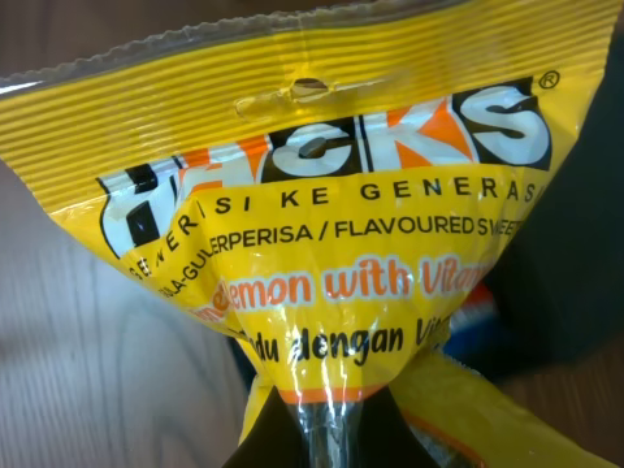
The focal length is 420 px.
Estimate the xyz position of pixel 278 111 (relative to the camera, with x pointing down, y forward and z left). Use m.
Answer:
(-0.022, 0.077, 0.006)

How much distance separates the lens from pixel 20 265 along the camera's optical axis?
35.0 centimetres

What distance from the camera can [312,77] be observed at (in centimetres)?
7.3

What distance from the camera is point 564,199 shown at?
278mm

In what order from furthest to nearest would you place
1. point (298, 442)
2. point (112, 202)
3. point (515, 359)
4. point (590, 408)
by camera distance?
point (590, 408), point (515, 359), point (112, 202), point (298, 442)

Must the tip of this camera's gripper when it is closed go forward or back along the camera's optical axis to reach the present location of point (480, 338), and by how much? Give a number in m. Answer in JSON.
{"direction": "forward", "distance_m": 0.185}

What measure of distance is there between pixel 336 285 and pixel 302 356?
0.012 meters

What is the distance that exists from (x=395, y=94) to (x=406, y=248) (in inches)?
1.13

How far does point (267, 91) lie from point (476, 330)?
0.826ft

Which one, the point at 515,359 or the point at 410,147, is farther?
the point at 515,359

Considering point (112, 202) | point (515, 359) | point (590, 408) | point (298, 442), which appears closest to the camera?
point (298, 442)

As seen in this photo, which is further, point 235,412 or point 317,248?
point 235,412

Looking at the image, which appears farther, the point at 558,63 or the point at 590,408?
the point at 590,408

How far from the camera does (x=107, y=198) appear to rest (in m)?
0.085

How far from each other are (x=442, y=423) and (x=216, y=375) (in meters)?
0.284

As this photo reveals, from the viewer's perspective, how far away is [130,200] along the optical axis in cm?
8.4

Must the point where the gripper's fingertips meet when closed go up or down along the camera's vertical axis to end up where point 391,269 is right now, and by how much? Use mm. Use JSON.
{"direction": "up", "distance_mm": 29}

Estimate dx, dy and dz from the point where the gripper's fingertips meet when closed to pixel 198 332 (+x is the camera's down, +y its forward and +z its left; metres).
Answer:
(0.043, 0.241, 0.092)

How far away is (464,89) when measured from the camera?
0.076 metres

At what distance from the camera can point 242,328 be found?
0.241ft

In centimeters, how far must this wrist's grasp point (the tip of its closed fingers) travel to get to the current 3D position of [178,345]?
27.0

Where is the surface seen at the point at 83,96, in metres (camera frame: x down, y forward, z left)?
(-0.023, 0.072, 0.039)

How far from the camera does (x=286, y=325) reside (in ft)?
0.221

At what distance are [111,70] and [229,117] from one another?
20 mm

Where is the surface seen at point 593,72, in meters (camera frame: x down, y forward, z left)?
(-0.029, 0.074, -0.051)

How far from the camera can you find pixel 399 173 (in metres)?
0.072

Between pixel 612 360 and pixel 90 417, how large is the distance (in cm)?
41.0
